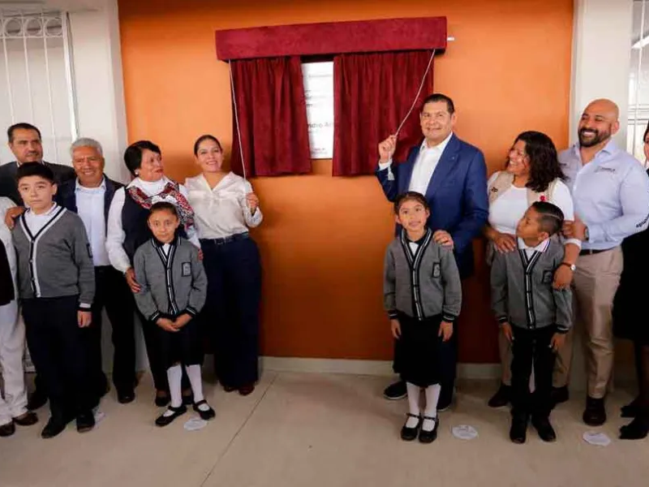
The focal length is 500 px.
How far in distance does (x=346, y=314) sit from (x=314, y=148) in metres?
1.09

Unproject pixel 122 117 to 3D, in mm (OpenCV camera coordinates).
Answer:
(-1297, -813, 3284)

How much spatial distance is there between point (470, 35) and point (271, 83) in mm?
1222

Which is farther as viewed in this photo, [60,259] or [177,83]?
[177,83]

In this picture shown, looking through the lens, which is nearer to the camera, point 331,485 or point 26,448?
point 331,485

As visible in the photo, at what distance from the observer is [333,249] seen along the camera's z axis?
3.21 metres

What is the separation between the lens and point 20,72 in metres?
3.41

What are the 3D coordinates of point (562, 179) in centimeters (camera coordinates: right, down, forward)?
(120, -32, 243)

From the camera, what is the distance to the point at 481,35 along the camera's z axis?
2.84 m

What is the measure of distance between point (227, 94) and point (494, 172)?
173cm

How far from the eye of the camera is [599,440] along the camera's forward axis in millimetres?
2317

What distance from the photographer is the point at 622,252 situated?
242 cm

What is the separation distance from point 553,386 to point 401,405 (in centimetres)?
86

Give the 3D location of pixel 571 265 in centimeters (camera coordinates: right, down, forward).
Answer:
(114, 10, 223)

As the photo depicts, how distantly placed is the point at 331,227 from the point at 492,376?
1.40 m

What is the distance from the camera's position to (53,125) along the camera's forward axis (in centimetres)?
336

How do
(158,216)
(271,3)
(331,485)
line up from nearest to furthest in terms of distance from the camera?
(331,485) < (158,216) < (271,3)

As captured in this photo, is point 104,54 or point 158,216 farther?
point 104,54

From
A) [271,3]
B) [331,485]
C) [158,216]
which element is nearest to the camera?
[331,485]

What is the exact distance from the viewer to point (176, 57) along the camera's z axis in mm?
3224

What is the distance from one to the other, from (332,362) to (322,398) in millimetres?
393

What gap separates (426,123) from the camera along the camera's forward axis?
2515 mm

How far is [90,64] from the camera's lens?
10.5ft
